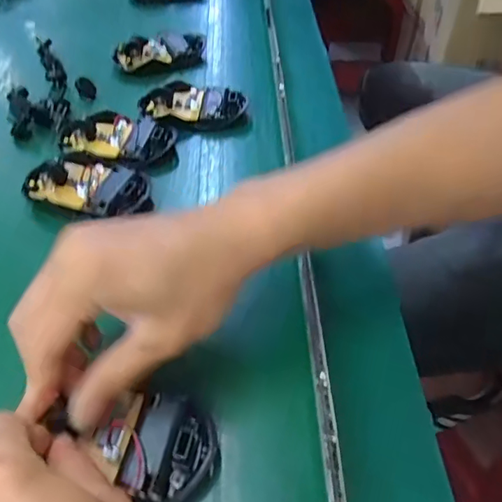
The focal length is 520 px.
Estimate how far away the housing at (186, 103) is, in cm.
45.8
